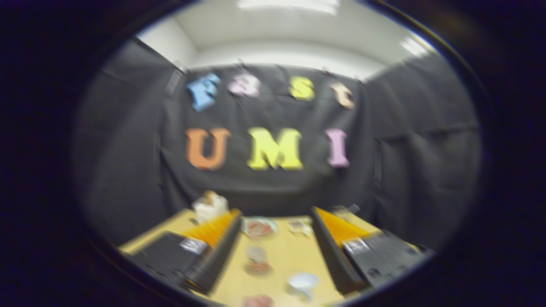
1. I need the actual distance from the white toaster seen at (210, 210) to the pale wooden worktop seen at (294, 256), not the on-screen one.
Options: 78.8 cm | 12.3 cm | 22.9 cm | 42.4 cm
42.4 cm
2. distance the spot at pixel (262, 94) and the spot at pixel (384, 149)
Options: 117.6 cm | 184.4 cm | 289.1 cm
117.6 cm
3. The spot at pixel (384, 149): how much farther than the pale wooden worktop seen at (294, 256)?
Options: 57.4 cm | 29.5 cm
57.4 cm
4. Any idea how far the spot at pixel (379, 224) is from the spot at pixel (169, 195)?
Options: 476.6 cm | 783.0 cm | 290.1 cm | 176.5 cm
176.5 cm
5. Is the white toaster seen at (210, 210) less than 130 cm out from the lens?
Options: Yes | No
Yes
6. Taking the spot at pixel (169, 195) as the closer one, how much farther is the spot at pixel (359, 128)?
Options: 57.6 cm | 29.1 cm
29.1 cm
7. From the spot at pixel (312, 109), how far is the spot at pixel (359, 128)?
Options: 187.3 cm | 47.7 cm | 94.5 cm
47.7 cm
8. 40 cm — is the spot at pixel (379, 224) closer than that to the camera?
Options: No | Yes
No
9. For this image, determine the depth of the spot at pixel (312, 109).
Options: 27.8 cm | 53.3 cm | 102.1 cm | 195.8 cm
102.1 cm
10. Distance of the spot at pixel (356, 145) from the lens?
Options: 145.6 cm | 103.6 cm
103.6 cm
